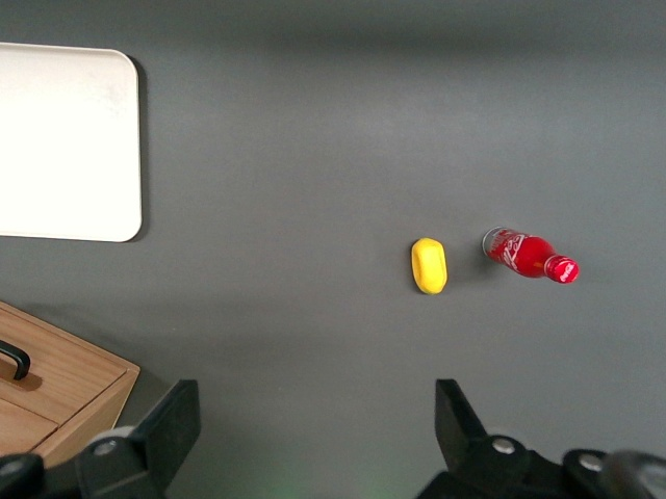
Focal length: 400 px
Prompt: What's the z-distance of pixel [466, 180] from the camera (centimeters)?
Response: 58.0 cm

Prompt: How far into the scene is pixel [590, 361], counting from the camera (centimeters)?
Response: 62.8 cm

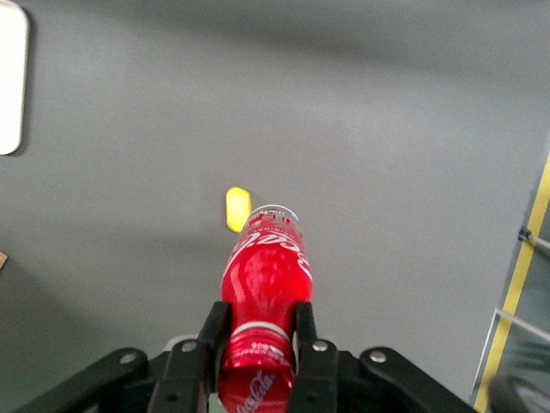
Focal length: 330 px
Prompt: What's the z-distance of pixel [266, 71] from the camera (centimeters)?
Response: 58.6 cm

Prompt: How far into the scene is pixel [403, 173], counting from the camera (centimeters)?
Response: 61.0 cm

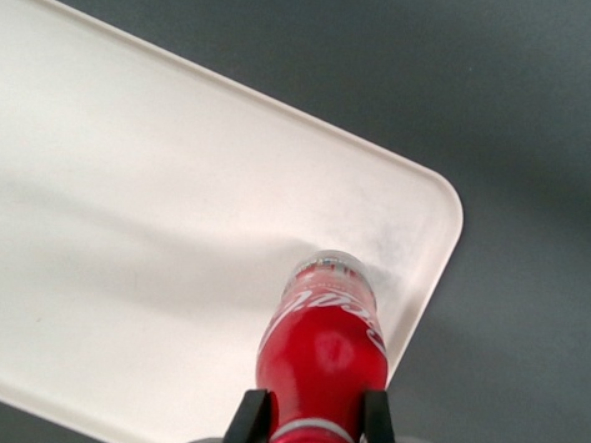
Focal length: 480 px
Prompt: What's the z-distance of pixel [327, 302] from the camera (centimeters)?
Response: 17.3 cm

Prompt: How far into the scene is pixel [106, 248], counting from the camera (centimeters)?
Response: 33.9 cm

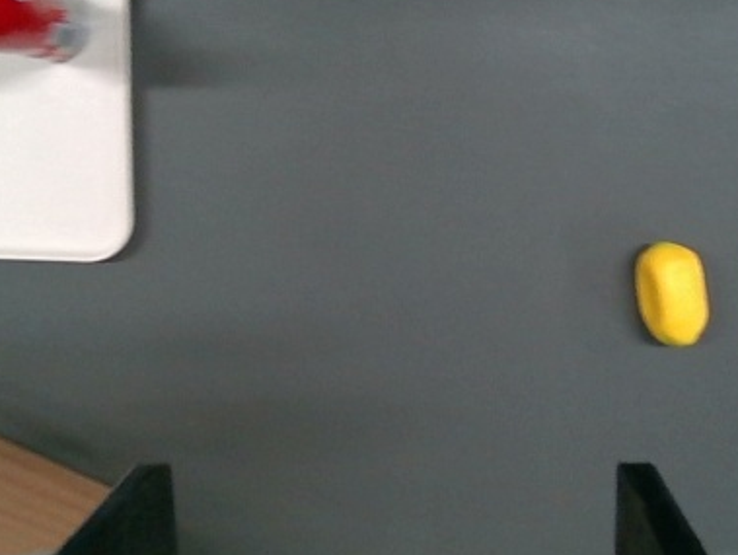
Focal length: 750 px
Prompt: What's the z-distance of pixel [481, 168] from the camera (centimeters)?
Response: 57.4 cm

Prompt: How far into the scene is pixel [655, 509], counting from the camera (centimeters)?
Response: 11.9 cm

